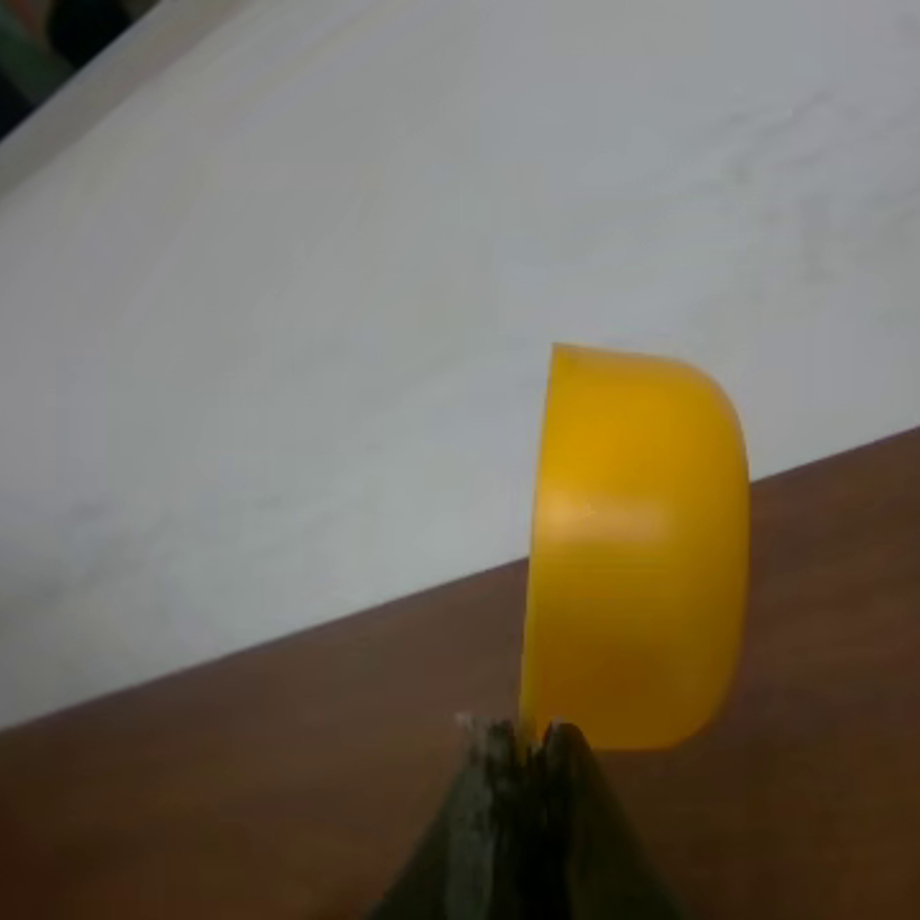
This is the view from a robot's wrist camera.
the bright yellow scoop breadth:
3 centimetres
